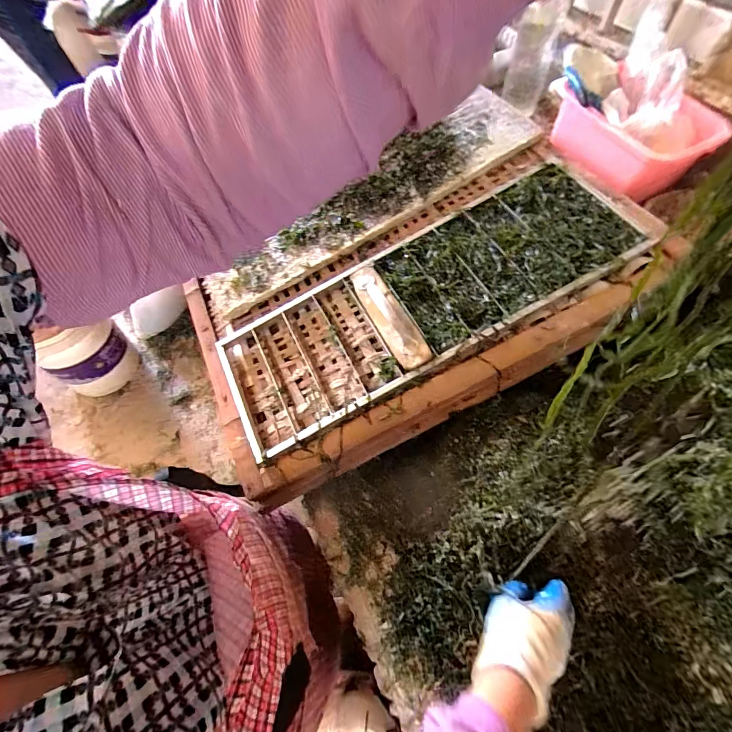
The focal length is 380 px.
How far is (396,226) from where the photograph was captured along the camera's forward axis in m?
0.75

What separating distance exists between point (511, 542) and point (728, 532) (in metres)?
0.28

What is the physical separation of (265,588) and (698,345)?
671mm

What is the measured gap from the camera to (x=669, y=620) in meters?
0.49

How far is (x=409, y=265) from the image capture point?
26.46 inches

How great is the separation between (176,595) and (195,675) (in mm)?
54

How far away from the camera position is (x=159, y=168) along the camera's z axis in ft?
0.54

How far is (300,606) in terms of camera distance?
0.57 metres

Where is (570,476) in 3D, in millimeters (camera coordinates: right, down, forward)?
(273, 147, 502)

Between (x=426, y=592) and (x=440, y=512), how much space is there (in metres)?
0.11

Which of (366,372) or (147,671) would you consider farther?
(366,372)

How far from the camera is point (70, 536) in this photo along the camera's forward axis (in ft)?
0.71

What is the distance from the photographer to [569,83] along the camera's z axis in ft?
2.32

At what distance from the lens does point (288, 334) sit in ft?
2.31

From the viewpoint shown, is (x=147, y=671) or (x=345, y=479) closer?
(x=147, y=671)

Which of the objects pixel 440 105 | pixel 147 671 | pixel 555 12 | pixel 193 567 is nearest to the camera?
pixel 440 105

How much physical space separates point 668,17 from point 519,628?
3.474ft

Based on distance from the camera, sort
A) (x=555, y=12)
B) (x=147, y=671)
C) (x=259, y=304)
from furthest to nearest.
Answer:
1. (x=555, y=12)
2. (x=259, y=304)
3. (x=147, y=671)

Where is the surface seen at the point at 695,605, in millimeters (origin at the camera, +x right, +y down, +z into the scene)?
(427, 310, 489)

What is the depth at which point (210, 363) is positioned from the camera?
2.354 feet

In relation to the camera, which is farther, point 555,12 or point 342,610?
point 342,610

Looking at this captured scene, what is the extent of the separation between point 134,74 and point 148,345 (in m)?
1.88

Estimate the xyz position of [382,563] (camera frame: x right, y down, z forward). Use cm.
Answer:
(2.5, 30.1, 57.5)
